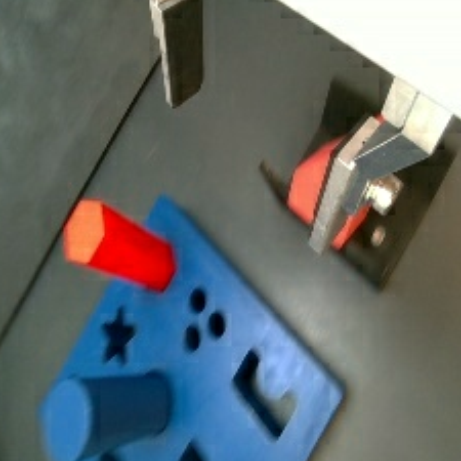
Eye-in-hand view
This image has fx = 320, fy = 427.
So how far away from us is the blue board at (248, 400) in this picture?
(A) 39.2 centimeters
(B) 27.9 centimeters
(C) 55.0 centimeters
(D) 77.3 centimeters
(B) 27.9 centimeters
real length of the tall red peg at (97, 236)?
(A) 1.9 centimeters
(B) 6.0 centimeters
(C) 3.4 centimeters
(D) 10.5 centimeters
(D) 10.5 centimeters
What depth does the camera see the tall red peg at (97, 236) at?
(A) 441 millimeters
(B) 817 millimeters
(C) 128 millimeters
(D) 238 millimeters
(D) 238 millimeters
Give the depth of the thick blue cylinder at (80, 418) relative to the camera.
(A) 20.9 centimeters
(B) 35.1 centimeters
(A) 20.9 centimeters
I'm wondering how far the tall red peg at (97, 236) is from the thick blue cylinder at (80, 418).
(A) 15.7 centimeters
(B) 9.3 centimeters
(B) 9.3 centimeters
